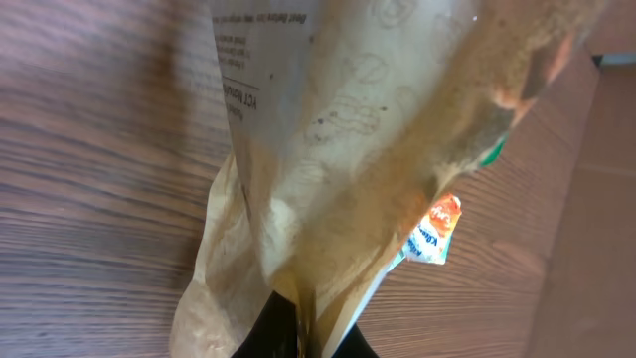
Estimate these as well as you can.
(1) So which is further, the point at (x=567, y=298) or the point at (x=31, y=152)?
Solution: The point at (x=567, y=298).
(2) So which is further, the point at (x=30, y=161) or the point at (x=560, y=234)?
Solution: The point at (x=560, y=234).
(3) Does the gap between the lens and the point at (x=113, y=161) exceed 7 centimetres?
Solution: Yes.
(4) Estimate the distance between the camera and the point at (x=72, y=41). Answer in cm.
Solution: About 16.2 centimetres.
